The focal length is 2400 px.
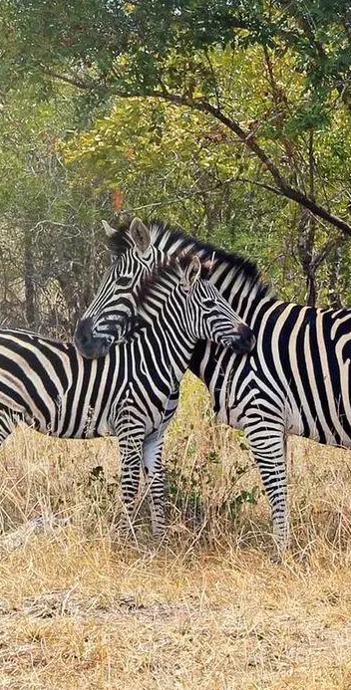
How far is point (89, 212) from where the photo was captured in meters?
26.4

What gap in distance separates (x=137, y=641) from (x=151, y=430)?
4.60 metres

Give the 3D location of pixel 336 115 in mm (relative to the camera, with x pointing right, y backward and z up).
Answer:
(1386, -20609, 1982)

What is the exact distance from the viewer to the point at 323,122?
15.4 metres

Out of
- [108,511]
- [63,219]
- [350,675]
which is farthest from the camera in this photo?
[63,219]

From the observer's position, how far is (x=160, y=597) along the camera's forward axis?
42.5 ft

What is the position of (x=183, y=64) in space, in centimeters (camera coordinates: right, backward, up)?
(6, -1825, 214)

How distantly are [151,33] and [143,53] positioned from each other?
0.16m

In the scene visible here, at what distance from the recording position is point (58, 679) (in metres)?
10.6

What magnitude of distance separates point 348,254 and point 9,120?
8.90 metres

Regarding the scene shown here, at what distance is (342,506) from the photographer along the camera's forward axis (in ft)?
50.9

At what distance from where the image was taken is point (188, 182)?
22455mm

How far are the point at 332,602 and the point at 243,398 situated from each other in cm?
255

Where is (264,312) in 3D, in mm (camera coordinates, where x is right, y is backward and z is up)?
(592, -15911, 218)

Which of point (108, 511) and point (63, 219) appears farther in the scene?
point (63, 219)

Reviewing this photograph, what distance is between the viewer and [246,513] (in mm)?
15982

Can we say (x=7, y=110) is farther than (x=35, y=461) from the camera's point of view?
Yes

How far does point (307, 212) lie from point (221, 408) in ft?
20.0

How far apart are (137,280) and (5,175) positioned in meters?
14.5

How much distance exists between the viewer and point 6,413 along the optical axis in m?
16.0

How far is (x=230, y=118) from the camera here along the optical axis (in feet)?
63.3

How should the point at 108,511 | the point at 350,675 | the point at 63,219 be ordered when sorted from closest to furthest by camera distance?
the point at 350,675, the point at 108,511, the point at 63,219
